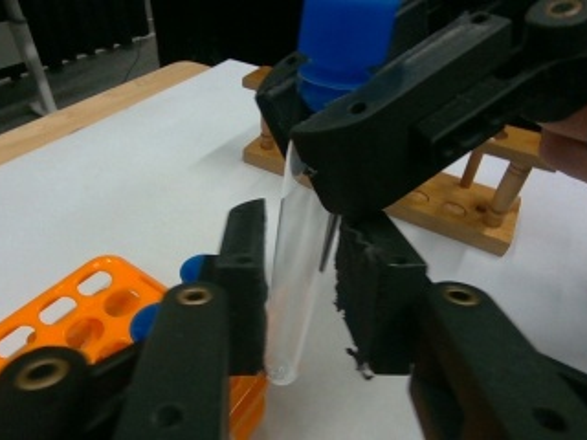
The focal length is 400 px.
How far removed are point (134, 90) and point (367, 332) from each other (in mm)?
559

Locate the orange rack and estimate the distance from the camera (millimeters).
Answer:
(88, 303), 199 millimeters

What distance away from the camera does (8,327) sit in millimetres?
184

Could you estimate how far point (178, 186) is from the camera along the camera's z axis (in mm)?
357

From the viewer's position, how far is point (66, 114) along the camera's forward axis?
482 millimetres

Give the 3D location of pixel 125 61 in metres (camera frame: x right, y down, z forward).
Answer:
(-0.929, -0.878, 2.136)

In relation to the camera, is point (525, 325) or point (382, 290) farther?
point (525, 325)

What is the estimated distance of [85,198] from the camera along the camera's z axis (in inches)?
13.12

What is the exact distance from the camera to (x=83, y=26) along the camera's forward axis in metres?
2.03

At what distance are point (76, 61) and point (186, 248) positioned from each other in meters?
2.27

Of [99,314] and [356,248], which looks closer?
[356,248]

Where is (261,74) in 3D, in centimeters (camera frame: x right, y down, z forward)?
(-2.8, -12.5, 33.9)

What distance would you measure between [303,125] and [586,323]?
0.964 ft

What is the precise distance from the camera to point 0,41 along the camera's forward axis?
1.41m

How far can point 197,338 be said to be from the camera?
0.193 feet

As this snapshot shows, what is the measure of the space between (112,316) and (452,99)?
0.19 metres

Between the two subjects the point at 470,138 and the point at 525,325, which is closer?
the point at 470,138

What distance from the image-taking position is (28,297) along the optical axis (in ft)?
0.83

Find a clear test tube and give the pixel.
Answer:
(298,275)
